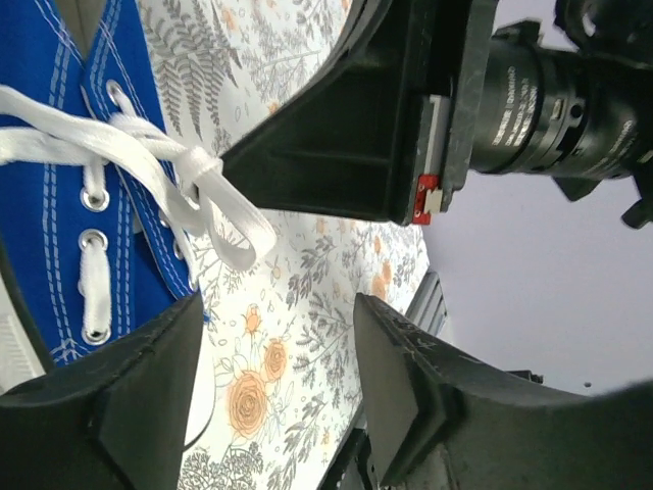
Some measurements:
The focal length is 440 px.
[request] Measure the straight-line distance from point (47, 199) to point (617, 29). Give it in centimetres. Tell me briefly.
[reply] 22.0 cm or so.
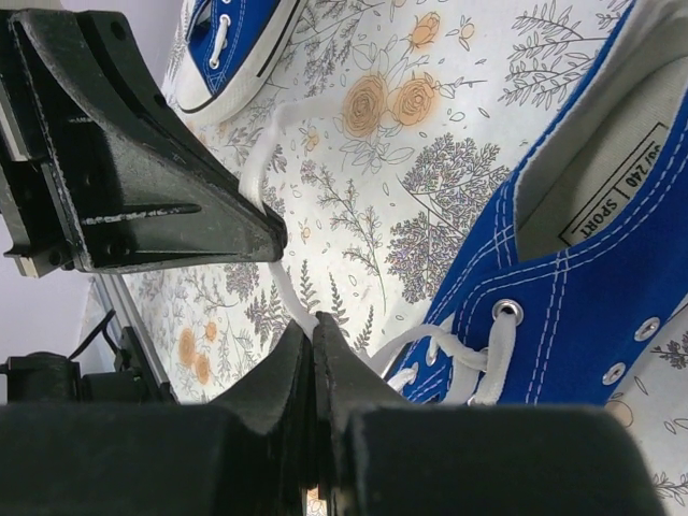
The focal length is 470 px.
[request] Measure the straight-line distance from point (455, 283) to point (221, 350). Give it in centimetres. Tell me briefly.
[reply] 28.5 cm or so.
